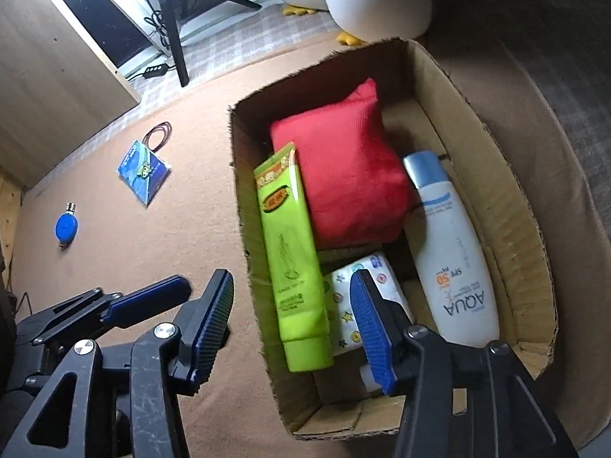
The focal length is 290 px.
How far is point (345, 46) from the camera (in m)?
0.301
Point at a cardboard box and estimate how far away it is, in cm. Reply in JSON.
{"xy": [424, 111], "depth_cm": 22.6}
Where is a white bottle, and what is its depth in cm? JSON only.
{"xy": [442, 239], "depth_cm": 16.2}
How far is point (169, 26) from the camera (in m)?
0.335
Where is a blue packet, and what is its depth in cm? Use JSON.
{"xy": [143, 172], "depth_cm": 34.0}
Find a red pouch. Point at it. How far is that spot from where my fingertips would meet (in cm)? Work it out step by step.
Where the fingertips would meet: pixel (293, 281), depth ≈ 12.9 cm
Red pouch: pixel (359, 193), depth ≈ 16.9 cm
Ahead = object depth − fingertip depth = 16.9 − 12.9 = 4.0 cm
Right of the fingertips ≈ 4.0 cm
Down from the fingertips ≈ -4.2 cm
Straight-line distance = √(ahead² + right² + down²) = √(4.0² + 4.0² + (-4.2)²) = 7.0 cm
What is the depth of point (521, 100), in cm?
19.7
